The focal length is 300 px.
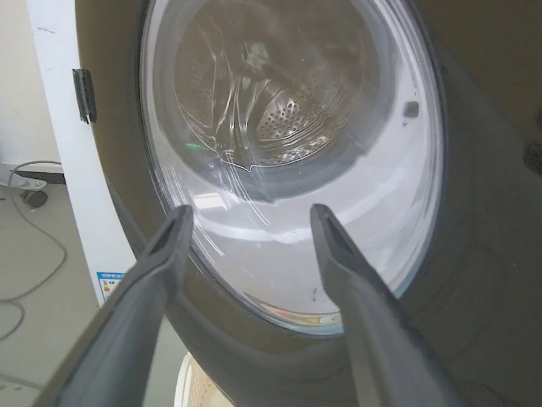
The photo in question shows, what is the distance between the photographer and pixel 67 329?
23.10 inches

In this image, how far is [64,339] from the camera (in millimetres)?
570

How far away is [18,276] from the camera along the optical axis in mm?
672

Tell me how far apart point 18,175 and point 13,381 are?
70.2 centimetres

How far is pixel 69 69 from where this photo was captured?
1.123 ft

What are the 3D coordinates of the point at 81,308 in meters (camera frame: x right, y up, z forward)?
(-0.416, -0.231, 0.629)

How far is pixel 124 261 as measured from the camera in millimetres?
526

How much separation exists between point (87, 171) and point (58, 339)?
0.38 m

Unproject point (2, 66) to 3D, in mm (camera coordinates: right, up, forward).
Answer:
(-765, 389, 767)

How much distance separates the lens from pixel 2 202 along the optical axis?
890 millimetres

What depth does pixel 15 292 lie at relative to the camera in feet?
2.09

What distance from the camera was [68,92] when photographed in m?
0.36

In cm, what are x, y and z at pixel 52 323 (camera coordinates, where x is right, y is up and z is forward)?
(-45.6, -25.2, 59.1)

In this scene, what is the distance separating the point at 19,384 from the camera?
1.604 feet

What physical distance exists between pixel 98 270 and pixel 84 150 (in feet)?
0.80
